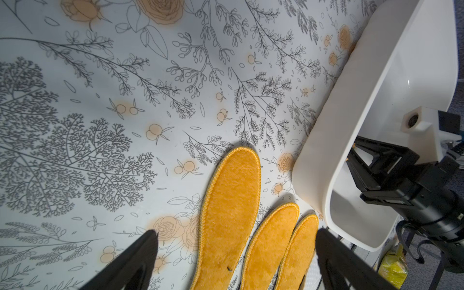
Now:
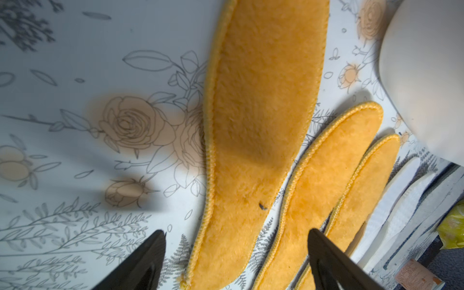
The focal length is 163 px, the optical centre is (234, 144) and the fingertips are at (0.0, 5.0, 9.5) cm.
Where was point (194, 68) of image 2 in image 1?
[197, 200]
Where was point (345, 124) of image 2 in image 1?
[276, 215]
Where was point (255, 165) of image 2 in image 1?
[225, 244]
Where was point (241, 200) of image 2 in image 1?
[216, 266]
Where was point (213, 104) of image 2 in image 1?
[204, 216]
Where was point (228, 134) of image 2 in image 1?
[211, 230]
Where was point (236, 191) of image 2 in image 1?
[214, 260]
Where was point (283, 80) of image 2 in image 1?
[240, 201]
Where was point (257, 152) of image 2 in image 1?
[226, 237]
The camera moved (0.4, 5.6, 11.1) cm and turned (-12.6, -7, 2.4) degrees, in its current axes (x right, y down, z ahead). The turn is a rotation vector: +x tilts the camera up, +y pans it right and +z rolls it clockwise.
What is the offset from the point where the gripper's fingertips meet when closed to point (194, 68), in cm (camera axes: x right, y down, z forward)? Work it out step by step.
Same point in image 1: (197, 200)
Lens distortion: small, but non-square pixels can throw off triangulation
Depth ≈ 8.6 cm
Right of the camera ≈ -2.1 cm
Down from the camera ≈ -3.7 cm
Offset = (right, down, depth) − fingertips = (-2.1, -3.7, 8.6) − (0.0, 5.0, 9.5) = (-2.1, -8.7, -0.9) cm
Is that point where the fingertips would close? no
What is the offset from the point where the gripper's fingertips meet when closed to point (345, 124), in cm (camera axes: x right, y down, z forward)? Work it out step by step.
Same point in image 1: (276, 215)
Lens distortion: small, but non-square pixels can throw off triangulation
Depth ≈ 13.4 cm
Right of the camera = (x − centre x) × depth ÷ focal length = (345 − 234) × 13.4 ÷ 163 = 9.1 cm
Down from the camera = (y − centre y) × depth ÷ focal length = (124 − 144) × 13.4 ÷ 163 = -1.6 cm
Offset = (right, down, depth) − fingertips = (9.1, -1.6, 13.4) − (0.0, 5.0, 9.5) = (9.1, -6.6, 3.9) cm
Is that point where the fingertips would close? no
